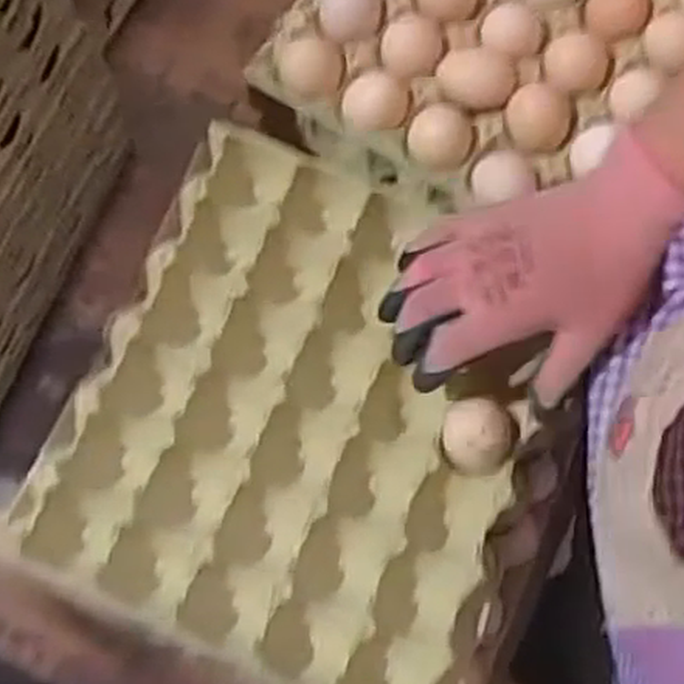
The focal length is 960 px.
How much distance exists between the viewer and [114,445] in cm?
58.7

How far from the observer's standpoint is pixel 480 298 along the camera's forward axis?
497 millimetres

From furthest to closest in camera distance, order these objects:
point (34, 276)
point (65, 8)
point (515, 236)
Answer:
point (34, 276) → point (65, 8) → point (515, 236)

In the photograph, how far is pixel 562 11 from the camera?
65.3 cm

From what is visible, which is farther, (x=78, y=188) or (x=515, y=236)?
(x=78, y=188)

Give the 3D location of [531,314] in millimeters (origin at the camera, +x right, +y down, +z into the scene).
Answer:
(97, -14, 486)

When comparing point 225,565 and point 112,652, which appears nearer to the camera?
point 225,565

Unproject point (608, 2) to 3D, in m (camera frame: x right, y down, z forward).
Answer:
(0.180, -0.229, 0.632)

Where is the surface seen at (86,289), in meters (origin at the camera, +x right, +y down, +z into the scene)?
(-0.206, -0.043, 0.783)

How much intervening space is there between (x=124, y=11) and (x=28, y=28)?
0.27m

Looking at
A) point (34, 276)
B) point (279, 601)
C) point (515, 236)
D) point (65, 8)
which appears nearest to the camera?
point (515, 236)

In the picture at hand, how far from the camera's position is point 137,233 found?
31.99 inches

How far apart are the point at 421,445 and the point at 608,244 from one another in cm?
17.6

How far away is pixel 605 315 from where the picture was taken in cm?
48.5

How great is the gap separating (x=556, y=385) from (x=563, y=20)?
286 mm

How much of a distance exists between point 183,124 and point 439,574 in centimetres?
46.8

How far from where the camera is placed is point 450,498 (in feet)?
1.89

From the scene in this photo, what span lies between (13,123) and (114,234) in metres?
0.22

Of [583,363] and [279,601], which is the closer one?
[583,363]

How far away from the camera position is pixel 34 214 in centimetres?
66.1

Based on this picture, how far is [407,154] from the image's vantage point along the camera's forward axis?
2.065ft

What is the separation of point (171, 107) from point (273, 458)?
375 mm

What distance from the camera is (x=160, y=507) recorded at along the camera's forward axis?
0.59m
